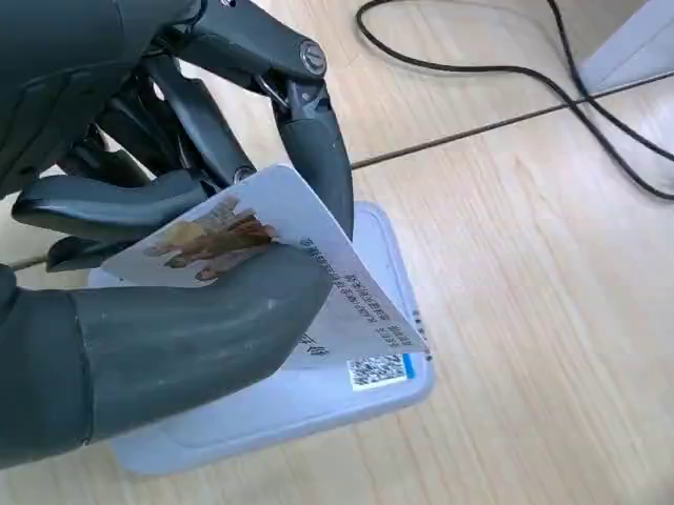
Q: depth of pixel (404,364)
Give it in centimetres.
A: 19.9
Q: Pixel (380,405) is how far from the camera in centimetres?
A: 19.2
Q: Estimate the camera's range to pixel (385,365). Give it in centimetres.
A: 19.6
